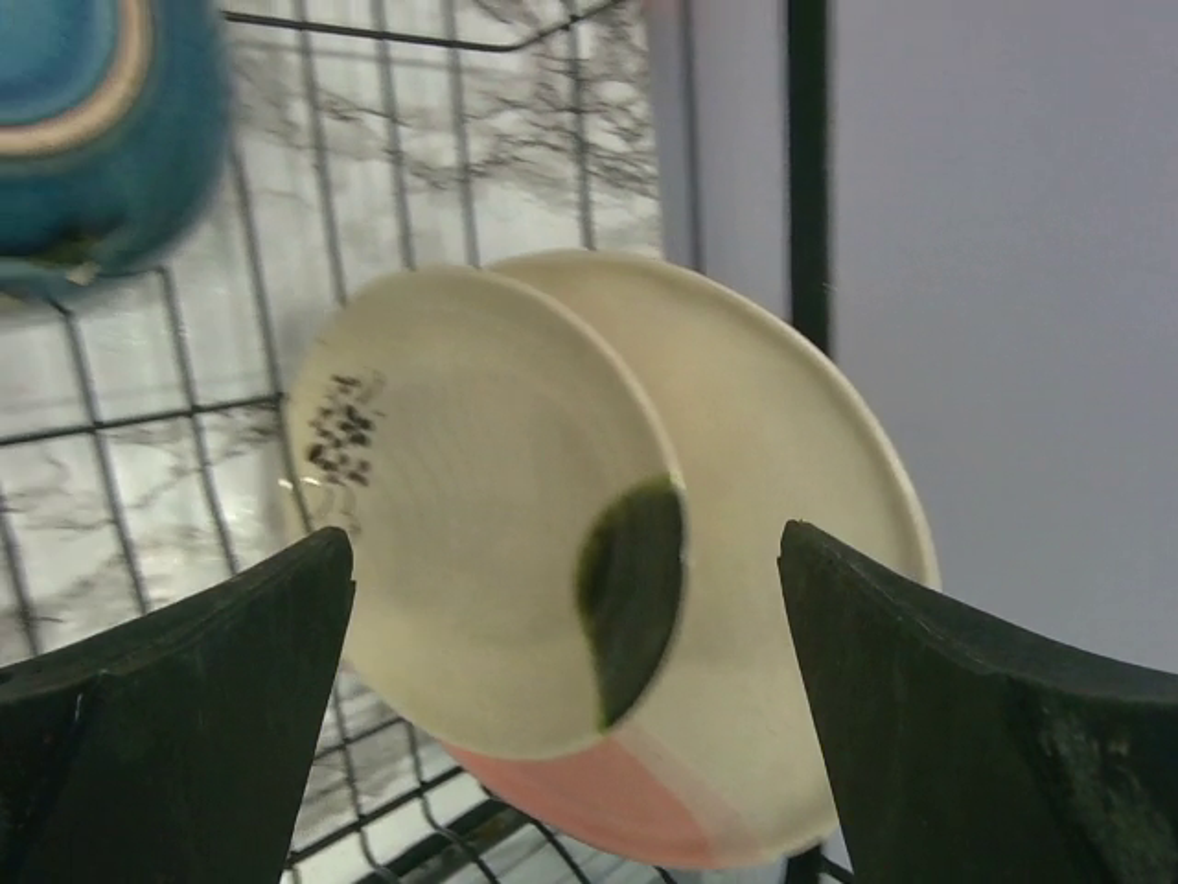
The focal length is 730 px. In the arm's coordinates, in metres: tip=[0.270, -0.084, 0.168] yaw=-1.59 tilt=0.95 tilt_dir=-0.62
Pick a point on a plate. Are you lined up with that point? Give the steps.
Plate: at (709, 781)
Where the gripper would land, going straight down: (345, 464)
Offset right in the image ≈ 0.080 m
Offset up in the image ≈ -0.102 m
Image right, in the arm's axes = (cos(yaw), sin(yaw)) = (cos(-1.59), sin(-1.59)) = (-0.019, -1.000)
Image up, in the arm's axes = (-sin(yaw), cos(yaw)) = (1.000, -0.019)
Move = offset right × image right + offset up × image up = 0.080 × (-0.019, -1.000) + (-0.102) × (1.000, -0.019) = (-0.104, -0.078) m
New position = tip + move = (0.270, -0.084) + (-0.104, -0.078) = (0.166, -0.162) m
Length of the move = √((-0.104)² + (-0.078)²) = 0.130 m
Lined up (within 0.02 m)? 0.130 ≥ 0.02, so no
